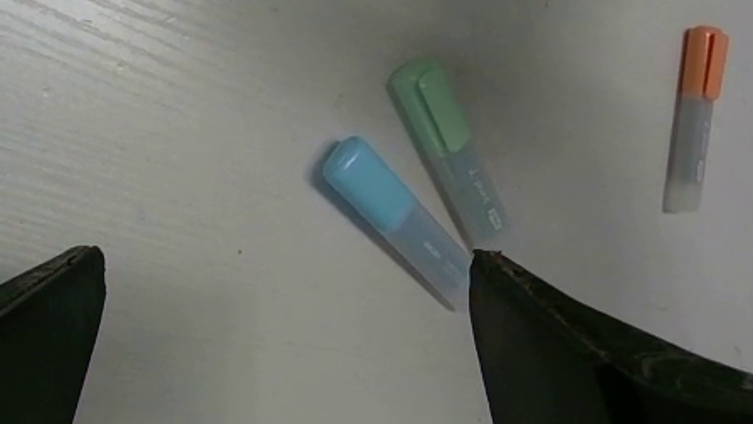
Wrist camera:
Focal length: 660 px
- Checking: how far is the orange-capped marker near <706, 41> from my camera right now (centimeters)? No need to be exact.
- ~41 centimeters
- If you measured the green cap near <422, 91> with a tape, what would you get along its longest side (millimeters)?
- ~45 millimeters
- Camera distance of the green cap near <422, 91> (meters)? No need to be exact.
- ~0.29 meters
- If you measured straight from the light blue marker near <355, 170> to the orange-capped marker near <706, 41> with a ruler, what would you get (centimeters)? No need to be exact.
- ~27 centimeters
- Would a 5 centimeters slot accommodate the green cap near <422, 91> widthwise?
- Yes
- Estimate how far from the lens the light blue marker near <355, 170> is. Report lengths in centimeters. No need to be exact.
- ~28 centimeters
